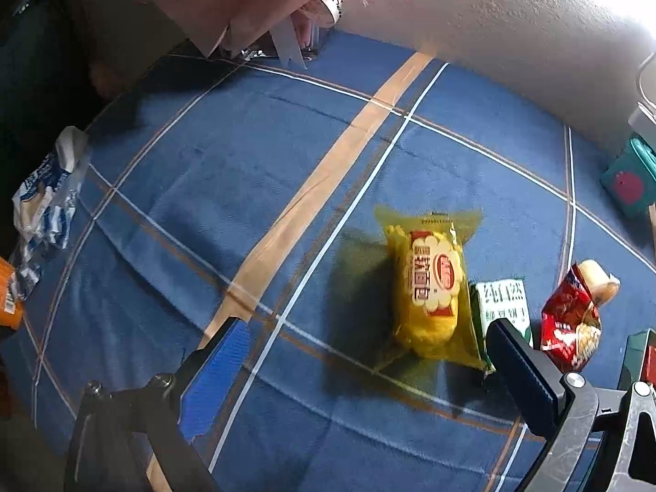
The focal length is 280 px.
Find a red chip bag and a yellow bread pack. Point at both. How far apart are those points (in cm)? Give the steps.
Red chip bag: at (569, 316), depth: about 16.0 cm
Yellow bread pack: at (432, 312), depth: about 14.8 cm
Difference in the image plane: about 11.3 cm
Depth difference = 16.0 - 14.8 = 1.2 cm
Distance = sqrt(difference in the image plane^2 + depth difference^2) = sqrt(11.3^2 + 1.2^2) = 11.4 cm
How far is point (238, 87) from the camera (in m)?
0.275
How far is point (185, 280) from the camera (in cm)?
18.0
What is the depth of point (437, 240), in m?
0.161
